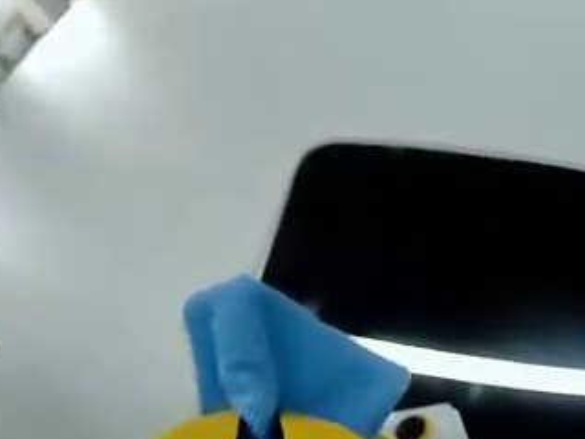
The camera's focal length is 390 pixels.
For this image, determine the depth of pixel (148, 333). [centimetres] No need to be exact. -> 17 centimetres.
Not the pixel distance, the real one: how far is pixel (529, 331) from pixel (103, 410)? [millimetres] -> 188 millimetres.
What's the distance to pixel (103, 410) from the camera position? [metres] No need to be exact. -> 0.15 metres.
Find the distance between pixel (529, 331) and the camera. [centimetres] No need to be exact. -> 12 centimetres.
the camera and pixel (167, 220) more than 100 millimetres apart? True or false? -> True.
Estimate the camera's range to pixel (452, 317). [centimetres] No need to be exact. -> 13 centimetres.
